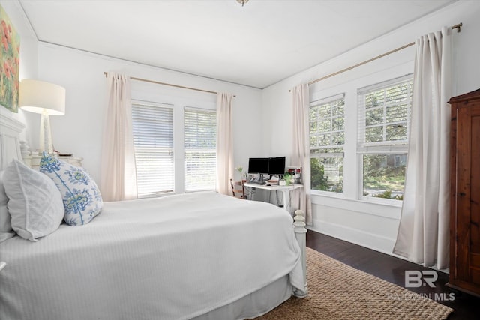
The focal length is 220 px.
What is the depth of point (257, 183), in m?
4.14
